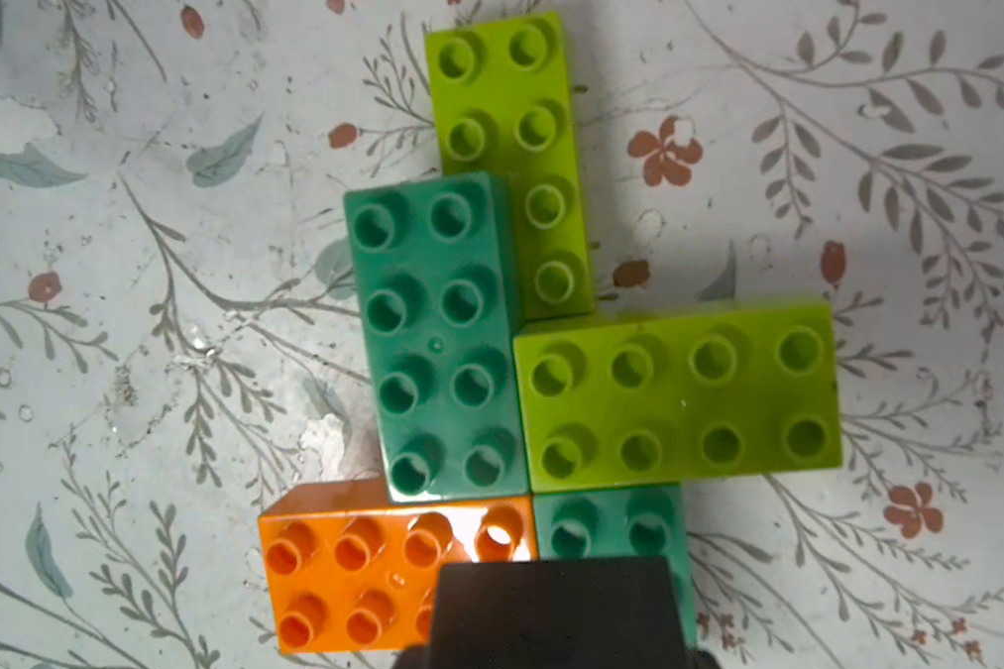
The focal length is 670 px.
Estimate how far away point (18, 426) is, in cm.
20.2
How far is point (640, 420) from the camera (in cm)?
13.5
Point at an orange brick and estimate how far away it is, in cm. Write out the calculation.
Pixel: (359, 554)
Opposite edges: (265, 572), (533, 552)
Apparent span = sqrt((533 - 265)^2 + (572 - 552)^2) = 269 px
Real span ≈ 6.0 cm
Depth = focal length * real span / apparent span = 670 * 6.0 / 269 = 14.9 cm
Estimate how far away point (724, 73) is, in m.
0.16
